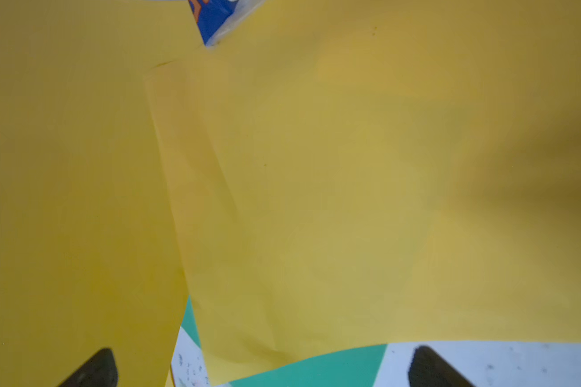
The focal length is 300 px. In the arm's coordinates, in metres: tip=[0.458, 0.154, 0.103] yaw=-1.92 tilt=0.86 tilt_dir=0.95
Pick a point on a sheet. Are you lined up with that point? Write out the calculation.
Sheet: at (428, 147)
Going straight down, the gripper lands at: (401, 260)
Offset right in the image ≈ 0.005 m
Offset up in the image ≈ 0.056 m
Image right, in the arm's axes = (cos(yaw), sin(yaw)) = (cos(-1.92), sin(-1.92)) = (-0.342, -0.940)
Image up, in the arm's axes = (-sin(yaw), cos(yaw)) = (0.940, -0.342)
Move = offset right × image right + offset up × image up = 0.005 × (-0.342, -0.940) + 0.056 × (0.940, -0.342) = (0.051, -0.024) m
New position = tip + move = (0.458, 0.154) + (0.051, -0.024) = (0.509, 0.130) m
Distance to move = √(0.051² + (-0.024)²) = 0.056 m
Lined up (within 0.02 m)? 0.056 ≥ 0.02, so no
